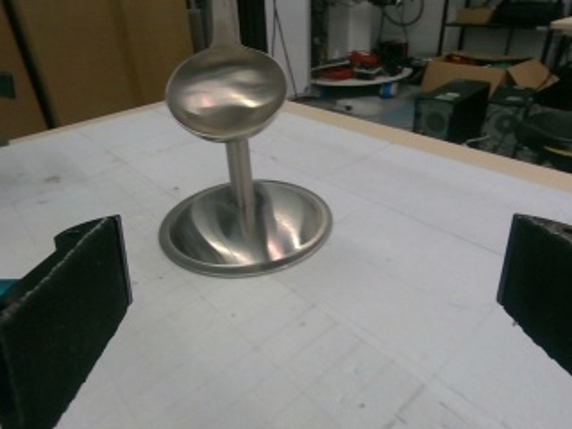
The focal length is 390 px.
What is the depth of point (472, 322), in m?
0.229
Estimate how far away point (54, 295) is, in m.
0.064
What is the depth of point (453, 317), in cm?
23.3
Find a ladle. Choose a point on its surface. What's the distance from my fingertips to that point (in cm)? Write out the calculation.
Where the fingertips would meet: pixel (301, 236), depth ≈ 11.2 cm
Ladle: pixel (243, 227), depth ≈ 31.2 cm
Ahead = object depth - fingertip depth = 31.2 - 11.2 = 20.0 cm
Right of the fingertips ≈ -3.0 cm
Down from the fingertips ≈ 0.5 cm
Distance = √(ahead² + right² + down²) = √(20.0² + (-3.0)² + 0.5²) = 20.2 cm
